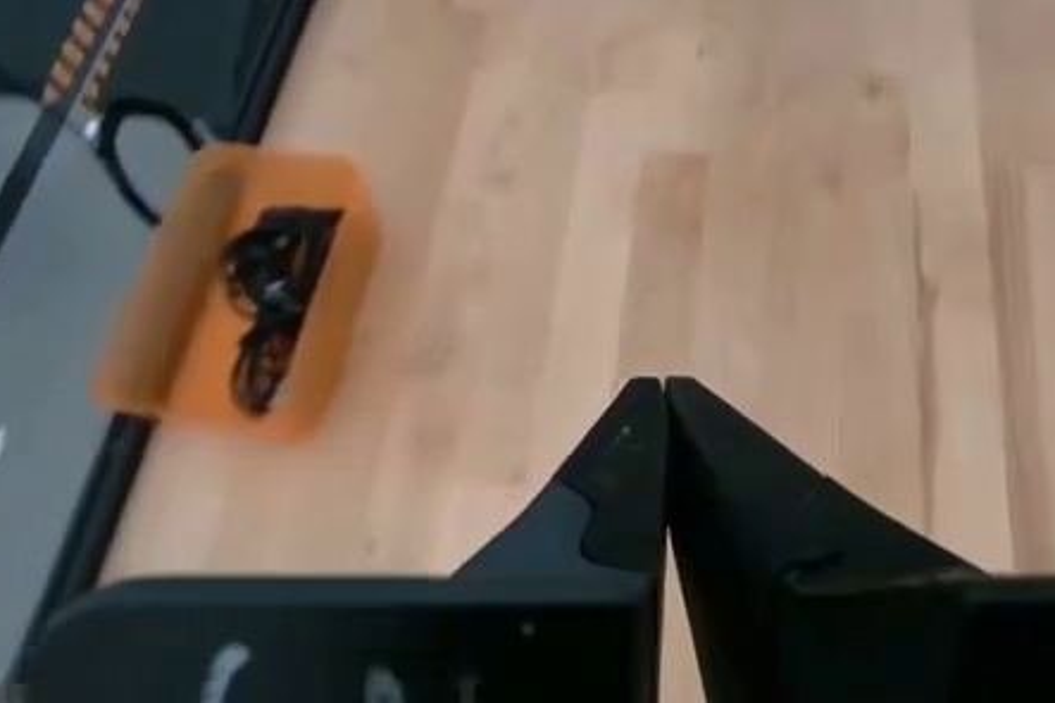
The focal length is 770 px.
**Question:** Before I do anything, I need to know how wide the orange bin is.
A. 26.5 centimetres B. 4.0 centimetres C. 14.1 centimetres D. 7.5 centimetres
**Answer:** C. 14.1 centimetres

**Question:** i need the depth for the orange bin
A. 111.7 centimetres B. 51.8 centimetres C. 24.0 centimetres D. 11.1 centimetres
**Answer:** B. 51.8 centimetres

